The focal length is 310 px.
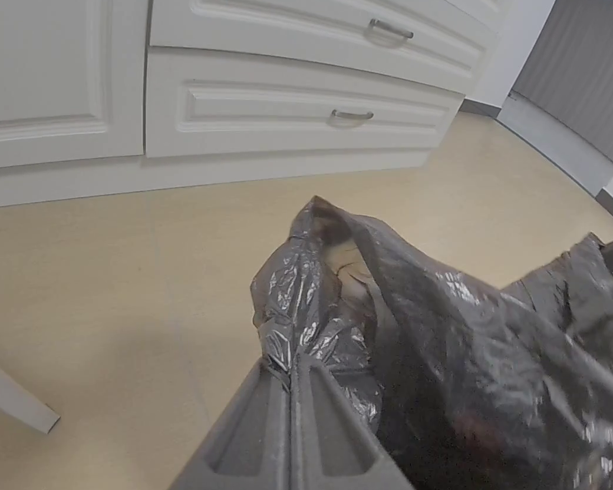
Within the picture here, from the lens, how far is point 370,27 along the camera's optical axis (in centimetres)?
43.2

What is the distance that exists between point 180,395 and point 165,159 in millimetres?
363

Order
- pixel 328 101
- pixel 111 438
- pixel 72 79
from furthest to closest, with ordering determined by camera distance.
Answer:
pixel 328 101
pixel 72 79
pixel 111 438

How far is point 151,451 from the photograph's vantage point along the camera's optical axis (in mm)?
266

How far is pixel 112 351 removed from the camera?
1.041 feet

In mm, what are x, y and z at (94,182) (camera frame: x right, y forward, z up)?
(-350, 428, 95)

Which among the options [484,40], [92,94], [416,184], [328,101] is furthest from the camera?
[416,184]

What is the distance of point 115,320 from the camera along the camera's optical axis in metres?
0.341

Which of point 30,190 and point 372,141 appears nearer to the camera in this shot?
point 30,190

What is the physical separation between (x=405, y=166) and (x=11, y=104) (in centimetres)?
90.8

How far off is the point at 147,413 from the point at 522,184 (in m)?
1.479

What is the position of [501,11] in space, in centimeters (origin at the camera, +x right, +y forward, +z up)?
(50.1, 54.7, 55.7)

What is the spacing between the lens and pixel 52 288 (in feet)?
1.085

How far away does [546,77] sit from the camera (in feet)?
13.472

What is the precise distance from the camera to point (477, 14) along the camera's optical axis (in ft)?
1.711

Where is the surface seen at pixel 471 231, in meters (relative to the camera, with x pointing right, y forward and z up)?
(0.431, 0.745, 0.027)

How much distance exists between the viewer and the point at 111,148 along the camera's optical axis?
39.4 cm

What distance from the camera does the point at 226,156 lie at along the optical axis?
528mm

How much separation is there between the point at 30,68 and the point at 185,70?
210mm

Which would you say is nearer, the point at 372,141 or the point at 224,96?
the point at 224,96

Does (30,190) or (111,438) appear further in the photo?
(30,190)

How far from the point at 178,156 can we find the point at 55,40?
0.263 metres

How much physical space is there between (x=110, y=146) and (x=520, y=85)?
6048 mm
